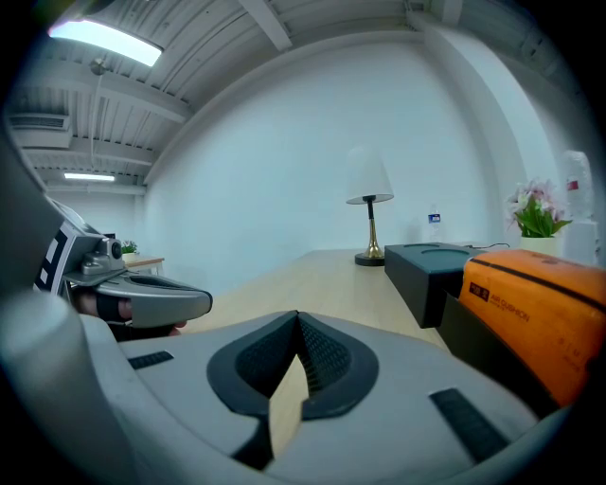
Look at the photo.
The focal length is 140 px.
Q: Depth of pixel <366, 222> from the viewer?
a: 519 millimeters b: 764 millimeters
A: b
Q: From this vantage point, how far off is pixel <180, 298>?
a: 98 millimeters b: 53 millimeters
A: a
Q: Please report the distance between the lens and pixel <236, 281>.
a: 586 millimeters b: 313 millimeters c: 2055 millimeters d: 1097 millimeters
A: d
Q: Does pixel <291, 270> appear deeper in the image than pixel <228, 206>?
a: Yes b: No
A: b
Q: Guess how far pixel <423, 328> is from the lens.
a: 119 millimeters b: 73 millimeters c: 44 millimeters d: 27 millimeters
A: a
